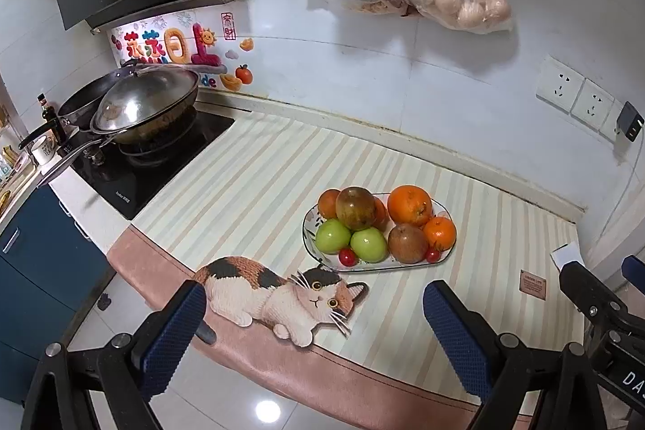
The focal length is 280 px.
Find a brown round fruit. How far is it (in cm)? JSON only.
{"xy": [407, 242], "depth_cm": 40.1}
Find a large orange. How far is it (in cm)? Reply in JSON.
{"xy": [409, 204], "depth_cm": 43.4}
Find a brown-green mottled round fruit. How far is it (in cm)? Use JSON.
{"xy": [355, 208], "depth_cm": 40.0}
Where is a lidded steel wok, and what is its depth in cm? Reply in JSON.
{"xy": [147, 106], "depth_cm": 52.1}
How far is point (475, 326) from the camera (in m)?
0.076
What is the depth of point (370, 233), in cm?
42.1
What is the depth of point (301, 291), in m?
0.424
